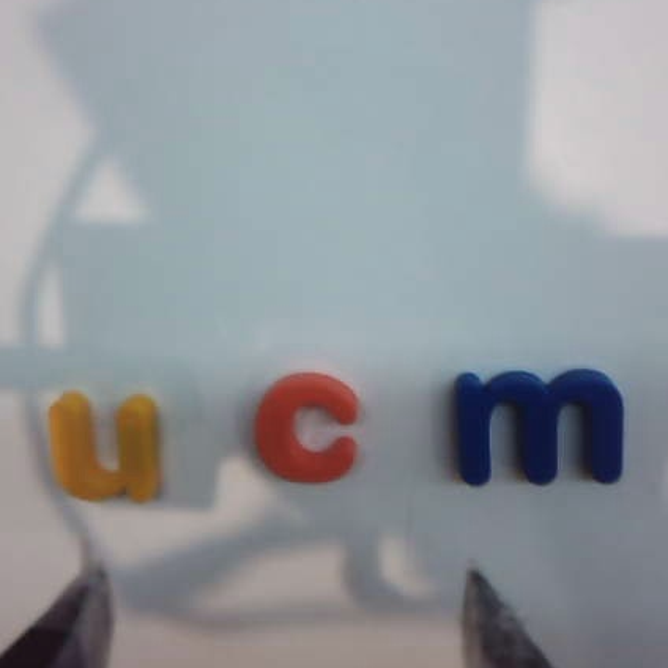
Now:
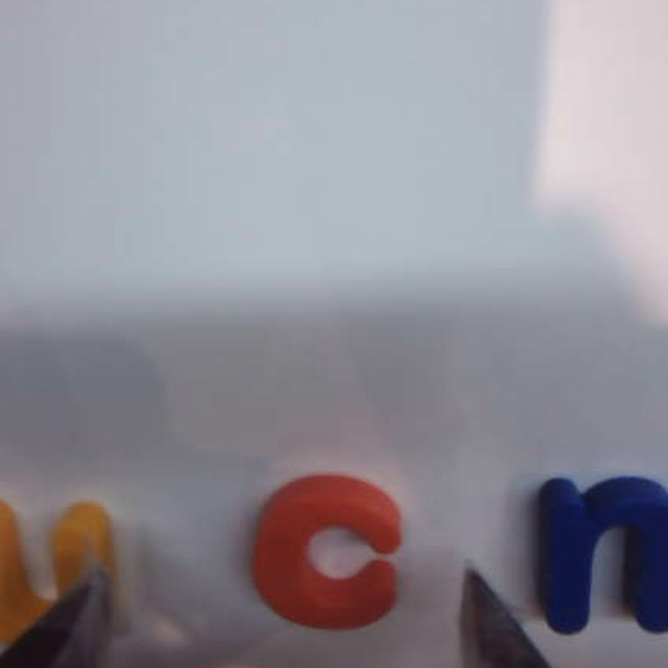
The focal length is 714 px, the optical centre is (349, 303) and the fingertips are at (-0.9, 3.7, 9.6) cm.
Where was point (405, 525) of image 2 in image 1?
[361, 406]
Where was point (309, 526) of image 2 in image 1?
[294, 408]
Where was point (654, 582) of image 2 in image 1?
[533, 446]
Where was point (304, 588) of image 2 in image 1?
[291, 453]
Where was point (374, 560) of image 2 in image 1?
[339, 434]
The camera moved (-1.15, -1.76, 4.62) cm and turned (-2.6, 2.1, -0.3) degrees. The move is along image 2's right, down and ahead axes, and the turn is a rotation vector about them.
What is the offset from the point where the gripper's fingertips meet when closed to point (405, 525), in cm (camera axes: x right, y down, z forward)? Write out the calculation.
Match in image 1: (361, 406)
Lens distortion: small
Corrected for the turn = (361, 406) rotated by (2.6, -2.1, 0.3) degrees = (334, 373)
Disparity in y = 373 - 525 = -152 px
Pixels from centre = 373 - 303 = 70 px
Depth = (focal length * move down - pixels from centre * move ahead) / disparity = (714 * (-1.76) - 70 * 4.62) / (-152) = (-1256.64 - 323.4) / (-152) = -1580.04 / (-152) = 10.4 cm
Right of the camera = (x - centre x) * depth / focal length = (405 - 349) * 10.4 / 714 = 0.8 cm
Down from the camera = (y - centre y) * depth / focal length = (525 - 303) * 10.4 / 714 = 3.2 cm
From the fingertips = (right, down, depth) - fingertips = (0.8, 3.2, 10.4) - (-0.9, 3.7, 9.6) = (1.7, -0.5, 0.8) cm
Is that point where the fingertips would close? maybe
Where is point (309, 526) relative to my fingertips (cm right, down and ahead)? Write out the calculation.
Match in image 1: (294, 408)
Lens distortion: small
Corrected for the turn = (294, 408) rotated by (2.6, -2.1, 0.3) degrees = (268, 375)
Disparity in y = 375 - 526 = -151 px
Pixels from centre = 375 - 303 = 72 px
Depth = (focal length * move down - pixels from centre * move ahead) / disparity = (714 * (-1.76) - 72 * 4.62) / (-151) = (-1256.64 - 332.64) / (-151) = -1589.28 / (-151) = 10.5 cm
Right of the camera = (x - centre x) * depth / focal length = (309 - 349) * 10.5 / 714 = -0.6 cm
Down from the camera = (y - centre y) * depth / focal length = (526 - 303) * 10.5 / 714 = 3.3 cm
From the fingertips = (right, down, depth) - fingertips = (-0.6, 3.3, 10.5) - (-0.9, 3.7, 9.6) = (0.3, -0.4, 0.9) cm
Is that point where the fingertips would close? maybe
